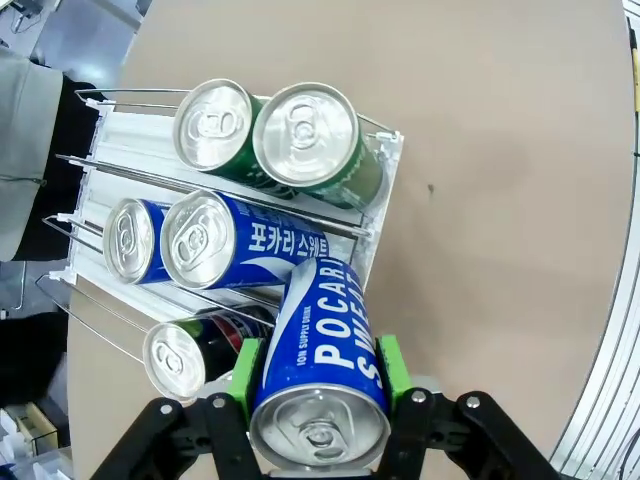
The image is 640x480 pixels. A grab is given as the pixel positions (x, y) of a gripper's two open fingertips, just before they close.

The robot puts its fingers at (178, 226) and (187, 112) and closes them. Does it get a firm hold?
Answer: No

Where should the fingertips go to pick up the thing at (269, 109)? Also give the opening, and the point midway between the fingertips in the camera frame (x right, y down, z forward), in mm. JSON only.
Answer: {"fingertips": [[244, 202], [279, 87]], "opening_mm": 72, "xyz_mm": [-35, -58, 202]}

